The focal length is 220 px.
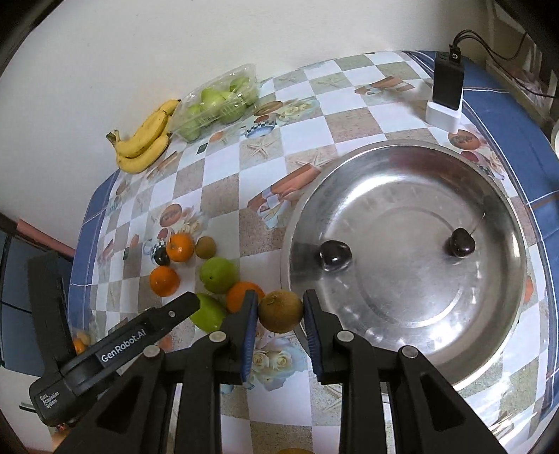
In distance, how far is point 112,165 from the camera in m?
0.535

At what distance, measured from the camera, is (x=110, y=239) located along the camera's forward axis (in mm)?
389

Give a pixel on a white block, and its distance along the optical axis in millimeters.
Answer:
(444, 118), 190 millimeters

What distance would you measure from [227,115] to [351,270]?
323 millimetres

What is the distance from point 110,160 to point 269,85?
1.794ft

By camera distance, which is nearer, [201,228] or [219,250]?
[219,250]

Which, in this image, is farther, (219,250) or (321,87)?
(321,87)

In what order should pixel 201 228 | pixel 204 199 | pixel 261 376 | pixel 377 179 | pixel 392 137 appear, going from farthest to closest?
1. pixel 204 199
2. pixel 201 228
3. pixel 392 137
4. pixel 377 179
5. pixel 261 376

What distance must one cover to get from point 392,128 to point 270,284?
246 millimetres

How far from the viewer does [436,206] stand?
6.98 inches

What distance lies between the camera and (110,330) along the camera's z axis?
0.938 ft

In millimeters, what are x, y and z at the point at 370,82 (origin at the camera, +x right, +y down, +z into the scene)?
(151, -243, 279)

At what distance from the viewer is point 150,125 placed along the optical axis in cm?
38.5

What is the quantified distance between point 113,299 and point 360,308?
422mm

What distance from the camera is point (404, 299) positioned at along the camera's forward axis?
16.1 centimetres

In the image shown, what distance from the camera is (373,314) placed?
16.7 centimetres

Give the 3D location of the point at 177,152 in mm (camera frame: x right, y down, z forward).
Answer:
(-212, -159, 400)

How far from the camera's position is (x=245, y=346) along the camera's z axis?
0.247ft

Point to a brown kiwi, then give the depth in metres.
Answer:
(280, 311), 0.105 metres
